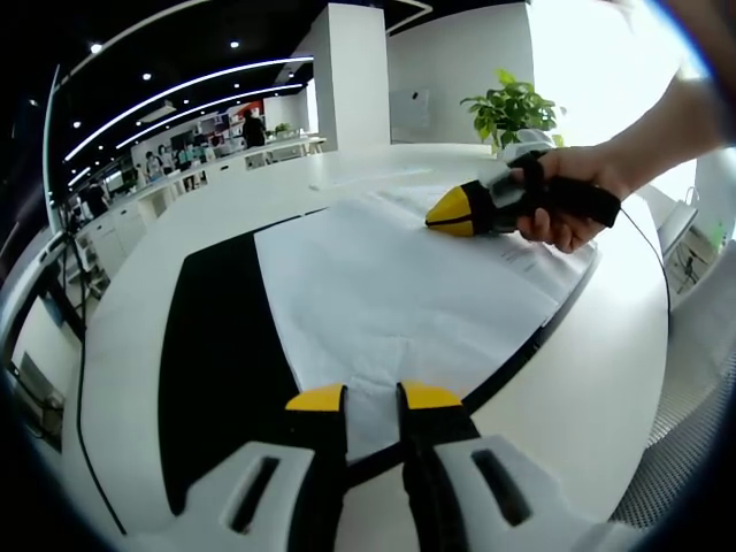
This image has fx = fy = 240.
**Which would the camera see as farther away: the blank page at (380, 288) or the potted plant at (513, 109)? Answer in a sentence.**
That's the potted plant.

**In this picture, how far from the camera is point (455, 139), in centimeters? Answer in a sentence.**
The camera is 249.6 cm from point (455, 139).

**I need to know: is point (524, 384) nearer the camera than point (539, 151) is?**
Yes.

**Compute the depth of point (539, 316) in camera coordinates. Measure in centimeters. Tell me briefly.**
14.2 cm.

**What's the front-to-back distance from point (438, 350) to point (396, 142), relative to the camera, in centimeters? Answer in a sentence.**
That's about 320.8 cm.

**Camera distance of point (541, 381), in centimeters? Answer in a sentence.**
It's roughly 11.3 cm from the lens.

